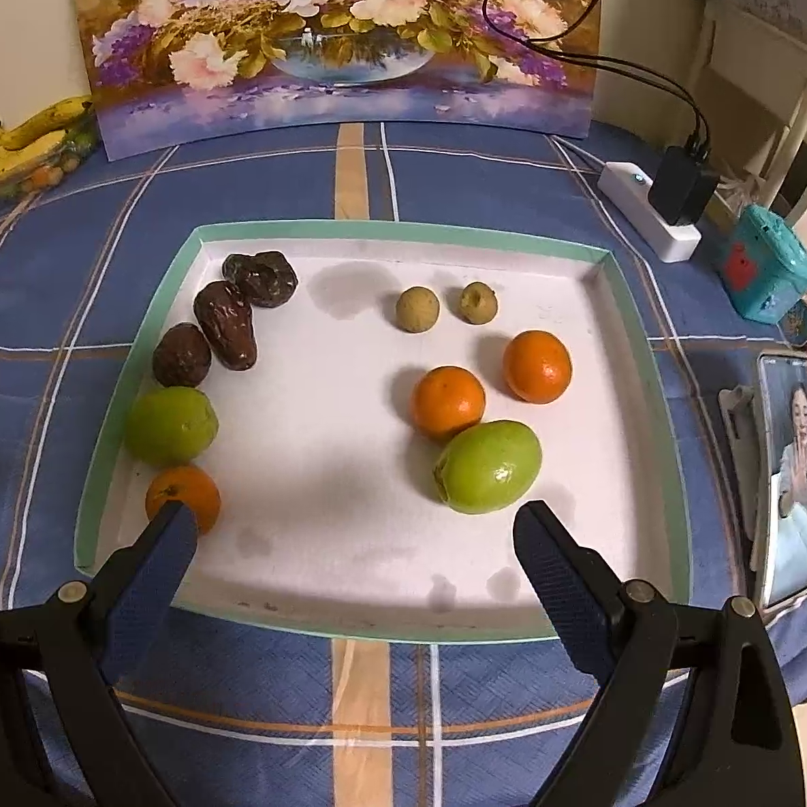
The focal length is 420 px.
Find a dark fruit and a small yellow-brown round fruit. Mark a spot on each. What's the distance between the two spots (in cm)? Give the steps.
Dark fruit: at (182, 356), depth ≈ 20.6 cm
Small yellow-brown round fruit: at (416, 307), depth ≈ 22.6 cm
Gap across the image ≈ 12.7 cm
Depth gap = 22.6 - 20.6 = 2.0 cm
Distance = √(gap across the image² + depth gap²) = √(12.7² + 2.0²) = 12.9 cm
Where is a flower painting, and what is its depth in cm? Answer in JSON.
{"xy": [378, 45], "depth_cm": 32.0}
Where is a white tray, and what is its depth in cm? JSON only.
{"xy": [333, 534], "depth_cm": 18.5}
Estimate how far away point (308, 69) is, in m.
0.340
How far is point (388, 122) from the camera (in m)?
0.386
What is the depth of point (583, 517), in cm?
18.0
